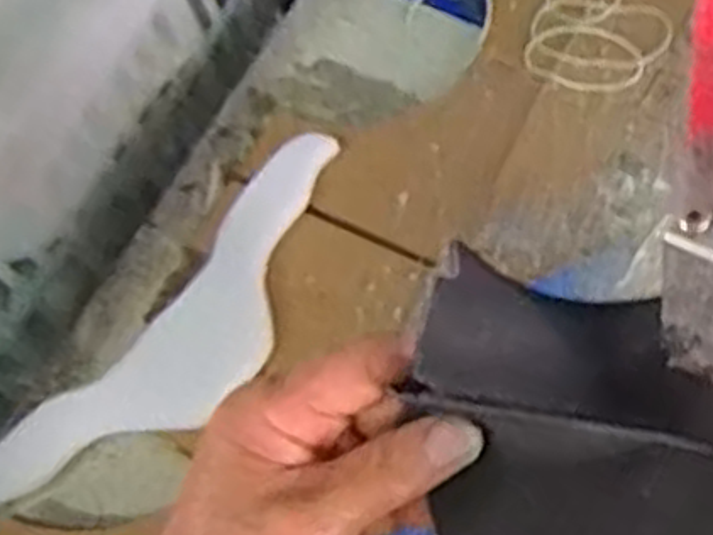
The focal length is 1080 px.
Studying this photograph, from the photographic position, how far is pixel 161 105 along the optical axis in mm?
676

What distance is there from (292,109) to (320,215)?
79 mm

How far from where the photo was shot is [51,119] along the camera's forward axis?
0.571 meters

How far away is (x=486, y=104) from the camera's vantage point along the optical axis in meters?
0.607

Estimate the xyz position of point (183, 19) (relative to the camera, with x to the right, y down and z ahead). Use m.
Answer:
(-0.089, -0.137, 0.657)

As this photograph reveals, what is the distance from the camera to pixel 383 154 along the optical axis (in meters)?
0.607

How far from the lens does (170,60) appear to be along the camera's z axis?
66.3 centimetres

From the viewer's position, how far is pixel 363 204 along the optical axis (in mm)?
596

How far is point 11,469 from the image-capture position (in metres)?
0.573

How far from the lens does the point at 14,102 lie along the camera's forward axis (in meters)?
0.549

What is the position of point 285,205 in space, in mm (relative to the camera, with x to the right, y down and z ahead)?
(-33, -32, 601)

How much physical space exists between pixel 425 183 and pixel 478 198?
3.0 centimetres

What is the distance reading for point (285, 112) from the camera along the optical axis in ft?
2.114

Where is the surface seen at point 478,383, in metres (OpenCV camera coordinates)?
(0.039, 0.037, 0.346)

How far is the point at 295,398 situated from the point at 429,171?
260 millimetres

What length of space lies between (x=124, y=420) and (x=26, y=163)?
132 millimetres

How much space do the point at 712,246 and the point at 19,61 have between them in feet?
1.387

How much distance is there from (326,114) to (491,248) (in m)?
0.134
